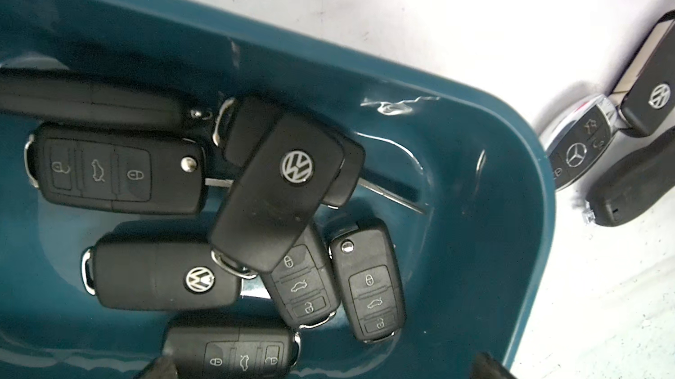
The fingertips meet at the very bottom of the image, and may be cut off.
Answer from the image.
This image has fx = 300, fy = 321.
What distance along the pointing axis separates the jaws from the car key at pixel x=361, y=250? 5.9 centimetres
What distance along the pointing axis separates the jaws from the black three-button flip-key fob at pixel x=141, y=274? 3.8 centimetres
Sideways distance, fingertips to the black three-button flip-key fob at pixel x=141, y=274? left: 7.4 centimetres
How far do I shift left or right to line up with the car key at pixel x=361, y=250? right: 2.2 centimetres
